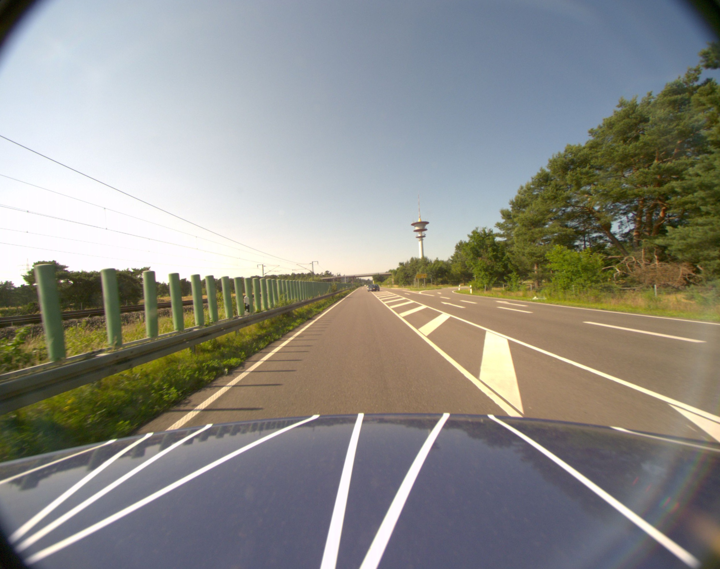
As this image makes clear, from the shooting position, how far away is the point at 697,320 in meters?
8.87

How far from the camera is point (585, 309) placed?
13298mm

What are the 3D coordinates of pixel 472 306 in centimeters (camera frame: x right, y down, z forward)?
(721, 127, 1647)

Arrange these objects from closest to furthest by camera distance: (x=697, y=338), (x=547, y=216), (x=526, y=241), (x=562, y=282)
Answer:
(x=697, y=338), (x=562, y=282), (x=526, y=241), (x=547, y=216)

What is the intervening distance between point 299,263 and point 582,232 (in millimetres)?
56846

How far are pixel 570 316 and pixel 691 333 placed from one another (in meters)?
3.84

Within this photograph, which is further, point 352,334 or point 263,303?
point 263,303

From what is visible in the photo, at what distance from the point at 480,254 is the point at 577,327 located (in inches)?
1056

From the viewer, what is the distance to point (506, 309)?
48.3ft

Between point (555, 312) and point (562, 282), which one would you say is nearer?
point (555, 312)

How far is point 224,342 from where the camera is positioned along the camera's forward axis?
6937mm

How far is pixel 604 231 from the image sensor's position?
24.6 meters

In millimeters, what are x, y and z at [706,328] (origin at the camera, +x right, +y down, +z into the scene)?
(10644, 1261, 7792)

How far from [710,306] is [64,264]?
6988cm

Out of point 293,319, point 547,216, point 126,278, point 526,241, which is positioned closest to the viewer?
point 293,319

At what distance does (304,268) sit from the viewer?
221 ft

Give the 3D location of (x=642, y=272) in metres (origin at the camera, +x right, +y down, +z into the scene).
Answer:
(23.06, -1.19, 20.78)

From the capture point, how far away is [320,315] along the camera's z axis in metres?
14.2

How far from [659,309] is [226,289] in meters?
18.2

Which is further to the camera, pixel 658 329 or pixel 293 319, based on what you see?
pixel 293 319

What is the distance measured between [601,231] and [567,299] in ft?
44.2

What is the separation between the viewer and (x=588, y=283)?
16844 millimetres

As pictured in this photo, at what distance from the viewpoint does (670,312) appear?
442 inches
